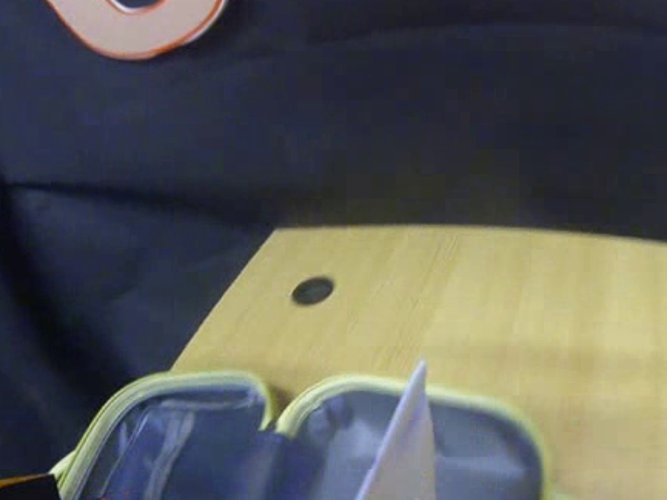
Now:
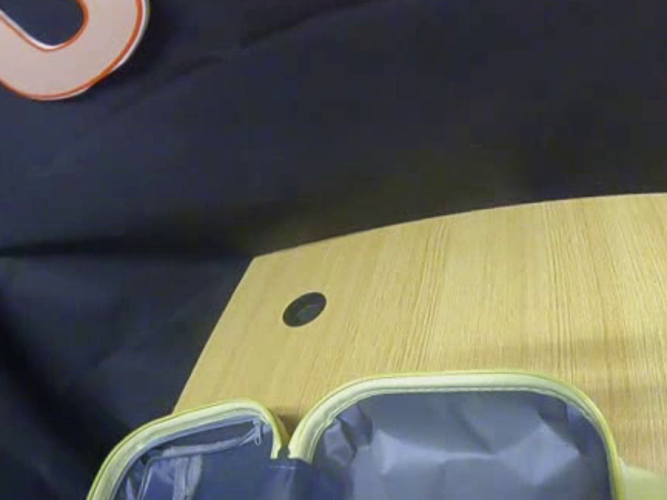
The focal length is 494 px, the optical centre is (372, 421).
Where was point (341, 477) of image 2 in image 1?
[316, 455]
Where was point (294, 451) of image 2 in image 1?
[282, 426]
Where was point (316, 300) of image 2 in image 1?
[325, 284]
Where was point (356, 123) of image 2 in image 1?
[400, 133]
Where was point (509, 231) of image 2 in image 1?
[517, 253]
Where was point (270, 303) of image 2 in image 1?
[282, 278]
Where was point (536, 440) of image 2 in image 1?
[490, 456]
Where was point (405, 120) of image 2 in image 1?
[446, 139]
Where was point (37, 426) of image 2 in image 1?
[40, 355]
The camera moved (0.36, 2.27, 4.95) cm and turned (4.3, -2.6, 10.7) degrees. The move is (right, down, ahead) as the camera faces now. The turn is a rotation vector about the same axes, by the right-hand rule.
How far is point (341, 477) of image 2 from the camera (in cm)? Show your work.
In image 1: (316, 455)
Lens distortion: too large to triangulate
Depth by eye ≈ 37.6 cm
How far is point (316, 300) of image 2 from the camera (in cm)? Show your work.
In image 1: (325, 284)
Lens distortion: too large to triangulate
Depth by eye ≈ 54.9 cm
